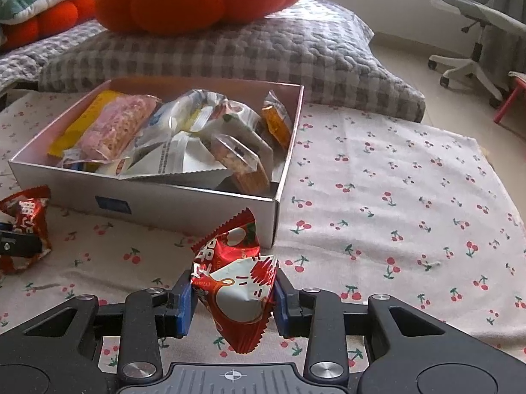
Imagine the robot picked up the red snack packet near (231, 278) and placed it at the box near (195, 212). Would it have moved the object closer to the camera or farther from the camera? Farther
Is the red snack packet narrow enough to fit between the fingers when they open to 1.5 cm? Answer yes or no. No
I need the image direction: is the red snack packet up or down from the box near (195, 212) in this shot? Down
